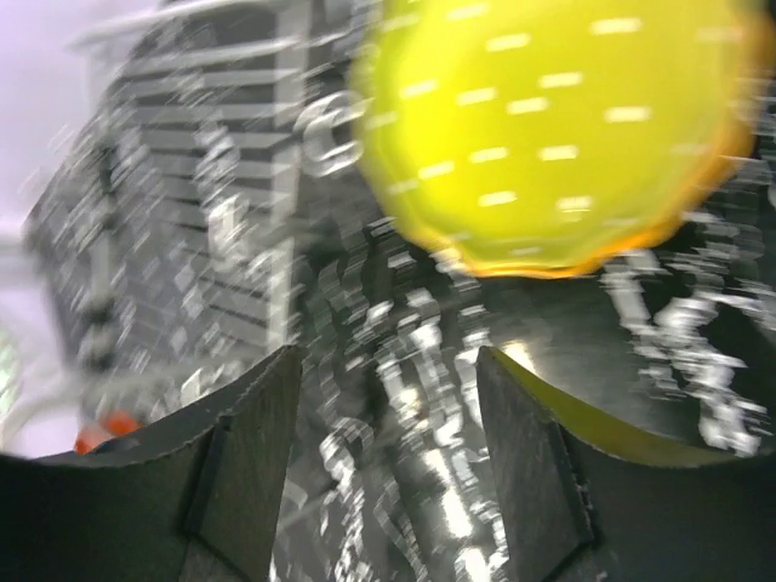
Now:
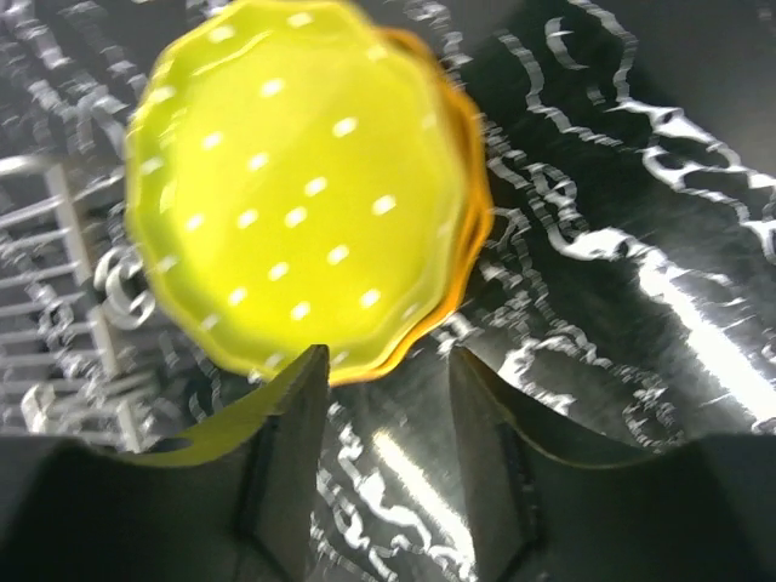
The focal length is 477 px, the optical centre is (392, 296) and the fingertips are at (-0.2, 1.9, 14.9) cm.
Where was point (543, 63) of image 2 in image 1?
out of view
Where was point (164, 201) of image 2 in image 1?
[402, 59]
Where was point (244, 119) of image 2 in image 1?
out of view
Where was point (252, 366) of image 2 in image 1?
[435, 237]
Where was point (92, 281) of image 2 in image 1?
[293, 124]
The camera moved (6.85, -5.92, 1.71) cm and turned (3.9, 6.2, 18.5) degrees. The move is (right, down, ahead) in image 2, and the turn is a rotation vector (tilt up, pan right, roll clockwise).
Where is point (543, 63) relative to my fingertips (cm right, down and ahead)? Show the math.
Match in image 1: out of view, so can't triangulate
Depth ~ 23.1 cm
Right of the camera = (x - centre x) * depth / focal length = (543 - 392) * 23.1 / 477 = 7.3 cm
Down from the camera = (y - centre y) * depth / focal length = (63 - 296) * 23.1 / 477 = -11.3 cm
Offset = (right, down, depth) - fingertips = (7.3, -11.3, 23.1) - (-0.2, 1.9, 14.9) = (7.5, -13.2, 8.2) cm
Between the fingers? no
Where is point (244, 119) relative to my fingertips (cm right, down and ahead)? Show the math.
Match in image 1: out of view, so can't triangulate
Depth ~ 25.7 cm
Right of the camera = (x - centre x) * depth / focal length = (244 - 392) * 25.7 / 477 = -8.0 cm
Down from the camera = (y - centre y) * depth / focal length = (119 - 296) * 25.7 / 477 = -9.5 cm
Offset = (right, down, depth) - fingertips = (-8.0, -9.5, 25.7) - (-0.2, 1.9, 14.9) = (-7.8, -11.4, 10.8) cm
Between the fingers? no
